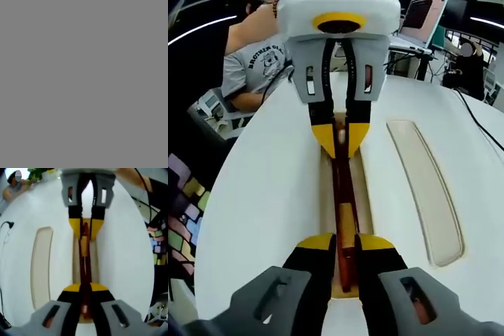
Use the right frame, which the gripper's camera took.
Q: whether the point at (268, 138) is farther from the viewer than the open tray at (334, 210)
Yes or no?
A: Yes.
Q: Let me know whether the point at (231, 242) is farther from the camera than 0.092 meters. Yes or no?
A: Yes.
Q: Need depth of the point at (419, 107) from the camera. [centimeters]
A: 26.7
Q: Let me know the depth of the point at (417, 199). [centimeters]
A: 15.5
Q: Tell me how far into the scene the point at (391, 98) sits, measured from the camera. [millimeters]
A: 289
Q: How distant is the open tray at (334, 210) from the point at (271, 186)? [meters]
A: 0.087
